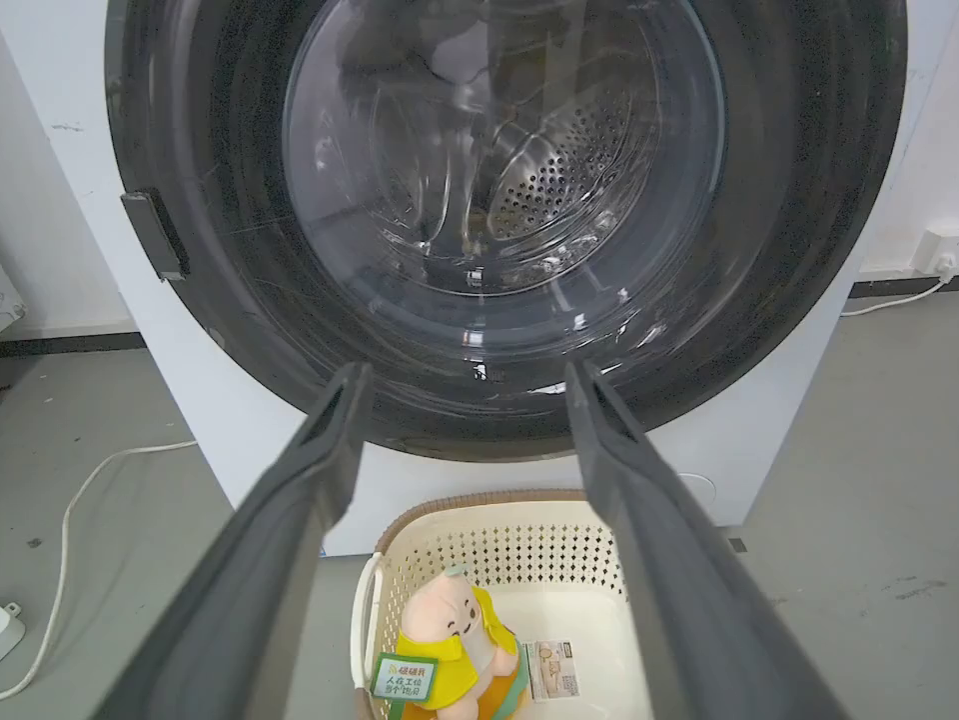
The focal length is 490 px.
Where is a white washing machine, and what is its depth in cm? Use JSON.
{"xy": [466, 191], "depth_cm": 38.6}
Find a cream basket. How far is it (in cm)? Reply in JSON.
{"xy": [531, 541], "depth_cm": 54.8}
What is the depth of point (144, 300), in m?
0.381
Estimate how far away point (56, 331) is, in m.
1.030
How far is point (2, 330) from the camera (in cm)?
89.7
